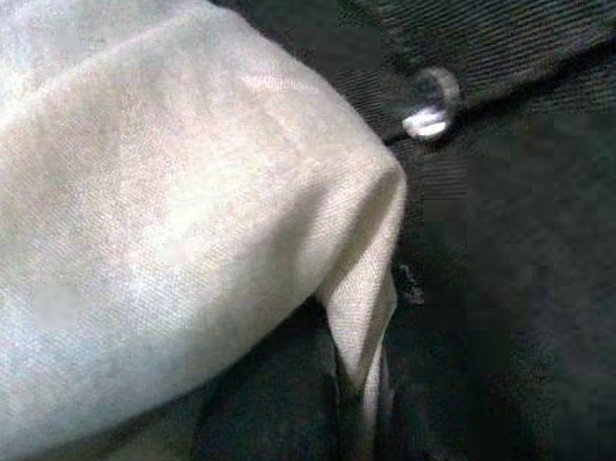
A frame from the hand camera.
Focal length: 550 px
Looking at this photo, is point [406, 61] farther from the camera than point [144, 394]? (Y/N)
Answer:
Y
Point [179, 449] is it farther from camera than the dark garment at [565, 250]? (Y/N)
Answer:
N
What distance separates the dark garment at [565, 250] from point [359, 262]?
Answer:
It comes to 0.048 metres.
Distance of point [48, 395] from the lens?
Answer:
0.059 metres or so.
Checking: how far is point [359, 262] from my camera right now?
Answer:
About 0.071 metres from the camera.
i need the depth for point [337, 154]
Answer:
0.071 metres or so.
